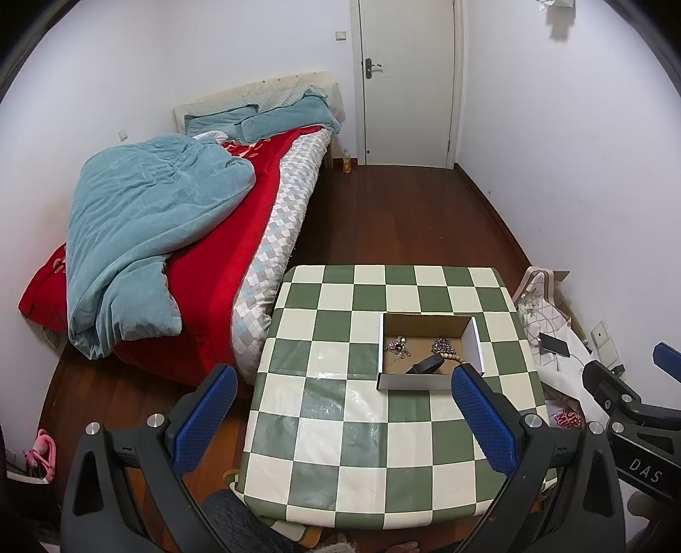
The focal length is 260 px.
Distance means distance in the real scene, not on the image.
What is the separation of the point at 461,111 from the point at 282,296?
7.458 ft

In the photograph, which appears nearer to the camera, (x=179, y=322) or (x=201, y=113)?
(x=179, y=322)

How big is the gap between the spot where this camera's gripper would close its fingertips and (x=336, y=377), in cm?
34.3

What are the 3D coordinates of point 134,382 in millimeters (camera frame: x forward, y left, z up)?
(857, 953, -430)

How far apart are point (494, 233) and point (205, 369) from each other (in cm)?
170.2

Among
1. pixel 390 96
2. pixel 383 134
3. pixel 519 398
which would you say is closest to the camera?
pixel 519 398

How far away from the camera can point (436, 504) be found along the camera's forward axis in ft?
0.914

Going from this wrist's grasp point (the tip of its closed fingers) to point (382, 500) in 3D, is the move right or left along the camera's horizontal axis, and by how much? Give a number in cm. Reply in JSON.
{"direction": "right", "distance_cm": 6.1}

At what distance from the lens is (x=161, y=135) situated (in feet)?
3.196

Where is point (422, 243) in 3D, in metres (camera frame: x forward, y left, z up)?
(1.404, -0.445, 0.255)

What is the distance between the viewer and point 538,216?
3.356 feet

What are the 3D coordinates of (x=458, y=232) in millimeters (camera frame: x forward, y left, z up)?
(1473, -715, 348)

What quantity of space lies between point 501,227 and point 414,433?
153.6 cm

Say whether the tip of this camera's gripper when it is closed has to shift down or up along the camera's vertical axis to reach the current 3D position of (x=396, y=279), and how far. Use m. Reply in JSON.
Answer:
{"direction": "up", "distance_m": 0.056}

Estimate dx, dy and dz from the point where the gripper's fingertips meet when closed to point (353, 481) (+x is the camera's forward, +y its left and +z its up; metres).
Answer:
(0.189, -0.017, -0.261)

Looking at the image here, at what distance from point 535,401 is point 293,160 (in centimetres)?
129.8

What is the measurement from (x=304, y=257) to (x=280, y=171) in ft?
1.580

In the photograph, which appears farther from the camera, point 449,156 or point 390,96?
point 449,156

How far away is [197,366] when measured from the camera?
588mm

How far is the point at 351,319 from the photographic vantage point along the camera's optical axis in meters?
0.538

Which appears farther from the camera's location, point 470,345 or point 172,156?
point 172,156

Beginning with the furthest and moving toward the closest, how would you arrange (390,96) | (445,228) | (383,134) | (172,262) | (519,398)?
1. (383,134)
2. (390,96)
3. (445,228)
4. (172,262)
5. (519,398)

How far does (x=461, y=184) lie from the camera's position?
6.421 ft

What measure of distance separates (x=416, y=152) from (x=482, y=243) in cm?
121.3

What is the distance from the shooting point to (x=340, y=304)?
22.27 inches

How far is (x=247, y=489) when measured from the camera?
0.306 meters

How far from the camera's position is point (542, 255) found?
1.027 meters
